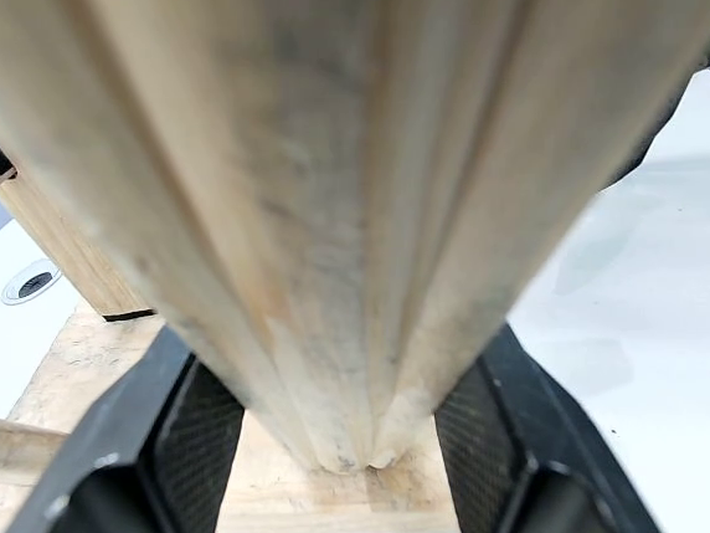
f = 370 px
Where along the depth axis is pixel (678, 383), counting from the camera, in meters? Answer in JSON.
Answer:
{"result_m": 0.159}
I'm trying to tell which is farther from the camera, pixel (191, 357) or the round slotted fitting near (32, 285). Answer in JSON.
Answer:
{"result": "round slotted fitting near (32, 285)"}
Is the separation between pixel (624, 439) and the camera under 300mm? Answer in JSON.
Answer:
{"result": true}
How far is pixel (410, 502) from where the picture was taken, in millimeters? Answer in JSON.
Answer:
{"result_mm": 110}
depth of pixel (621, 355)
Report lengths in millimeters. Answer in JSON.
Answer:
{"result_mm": 171}
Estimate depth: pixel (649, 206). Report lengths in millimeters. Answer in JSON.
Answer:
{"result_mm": 232}
